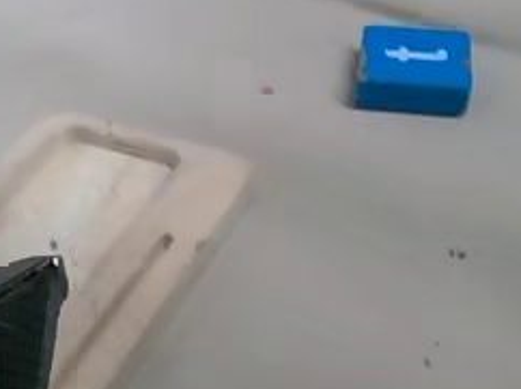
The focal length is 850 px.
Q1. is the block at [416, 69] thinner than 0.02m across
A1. no

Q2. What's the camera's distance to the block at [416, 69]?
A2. Maybe 9.1in.

